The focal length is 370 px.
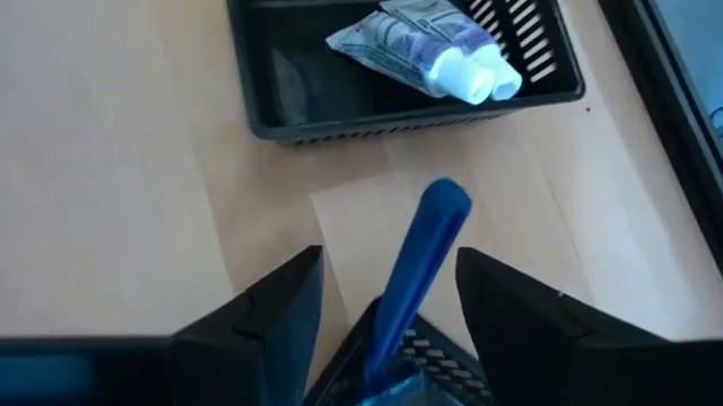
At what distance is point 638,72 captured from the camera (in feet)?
0.841

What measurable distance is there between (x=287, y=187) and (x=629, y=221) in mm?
215

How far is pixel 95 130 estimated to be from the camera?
172mm

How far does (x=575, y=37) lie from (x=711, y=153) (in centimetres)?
11.8

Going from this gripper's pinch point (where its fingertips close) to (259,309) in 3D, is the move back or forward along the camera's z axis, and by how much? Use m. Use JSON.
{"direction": "back", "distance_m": 0.042}

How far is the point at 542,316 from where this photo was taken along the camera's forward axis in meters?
0.066

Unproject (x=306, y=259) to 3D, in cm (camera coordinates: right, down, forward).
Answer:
(-1.4, 1.5, 9.4)

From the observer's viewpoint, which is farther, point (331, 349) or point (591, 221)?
point (591, 221)

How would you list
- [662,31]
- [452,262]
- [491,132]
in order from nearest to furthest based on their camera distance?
[452,262] → [491,132] → [662,31]

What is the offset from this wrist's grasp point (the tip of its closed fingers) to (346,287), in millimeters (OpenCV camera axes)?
(-17, 24, 74)

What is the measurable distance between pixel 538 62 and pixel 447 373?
0.162 metres

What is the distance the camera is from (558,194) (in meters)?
0.223

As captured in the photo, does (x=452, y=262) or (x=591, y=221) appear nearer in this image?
(x=452, y=262)

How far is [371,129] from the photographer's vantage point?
0.157 m

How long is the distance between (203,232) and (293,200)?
0.045m

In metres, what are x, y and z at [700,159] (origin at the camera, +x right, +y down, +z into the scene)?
(0.229, -0.028, 0.243)

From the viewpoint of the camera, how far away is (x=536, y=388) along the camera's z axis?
68 mm

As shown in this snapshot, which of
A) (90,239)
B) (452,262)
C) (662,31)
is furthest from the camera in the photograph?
(662,31)

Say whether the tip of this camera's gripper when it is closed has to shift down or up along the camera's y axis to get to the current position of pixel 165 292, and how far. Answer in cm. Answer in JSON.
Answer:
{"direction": "down", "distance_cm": 2.3}

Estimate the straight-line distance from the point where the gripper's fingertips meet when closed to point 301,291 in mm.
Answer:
39

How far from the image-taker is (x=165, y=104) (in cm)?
18.2

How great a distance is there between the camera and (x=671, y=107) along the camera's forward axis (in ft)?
0.820

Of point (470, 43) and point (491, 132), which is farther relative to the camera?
point (491, 132)

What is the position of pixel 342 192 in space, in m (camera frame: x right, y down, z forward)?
(-0.009, -0.005, 0.193)

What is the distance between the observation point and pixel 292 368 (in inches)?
2.90

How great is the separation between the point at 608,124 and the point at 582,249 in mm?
91

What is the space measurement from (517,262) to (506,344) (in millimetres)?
142
